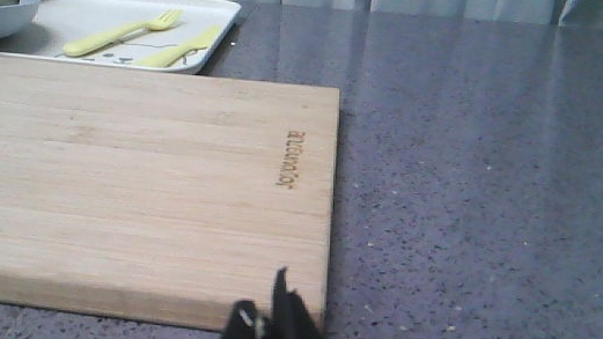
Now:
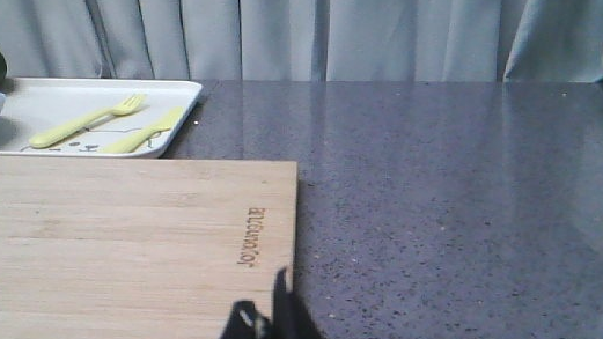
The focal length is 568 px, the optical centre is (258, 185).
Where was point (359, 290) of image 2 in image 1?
[399, 222]
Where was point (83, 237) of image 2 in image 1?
[118, 146]
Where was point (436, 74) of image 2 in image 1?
[488, 12]
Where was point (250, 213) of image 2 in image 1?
[289, 136]
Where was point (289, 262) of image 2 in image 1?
[329, 186]
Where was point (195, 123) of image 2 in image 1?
[231, 44]
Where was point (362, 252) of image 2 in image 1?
[403, 185]
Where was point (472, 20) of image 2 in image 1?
out of view
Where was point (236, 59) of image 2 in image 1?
out of view
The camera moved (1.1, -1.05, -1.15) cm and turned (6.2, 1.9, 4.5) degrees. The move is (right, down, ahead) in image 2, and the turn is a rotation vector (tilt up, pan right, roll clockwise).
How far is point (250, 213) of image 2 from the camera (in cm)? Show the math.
In image 1: (289, 136)
Lens distortion: small
Corrected for the turn = (289, 136) rotated by (-6.2, -1.9, -4.5) degrees = (269, 196)
Parallax in x = 269 − 250 = 19 px
Pixels from centre = 269 − 258 = 11 px
Depth = (focal length × move right − pixels from centre × move ahead) / parallax = (568 × 1.1 − 11 × (-1.15)) / 19 = (624.8 − (-12.65)) / 19 = 637.45 / 19 = 33.6 cm
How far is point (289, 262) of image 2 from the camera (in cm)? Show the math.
In image 1: (329, 186)
Lens distortion: small
Corrected for the turn = (329, 186) rotated by (-6.2, -1.9, -4.5) degrees = (313, 243)
Parallax in x = 313 − 289 = 24 px
Pixels from centre = 313 − 258 = 55 px
Depth = (focal length × move right − pixels from centre × move ahead) / parallax = (568 × 1.1 − 55 × (-1.15)) / 24 = (624.8 − (-63.25)) / 24 = 688.05 / 24 = 28.7 cm
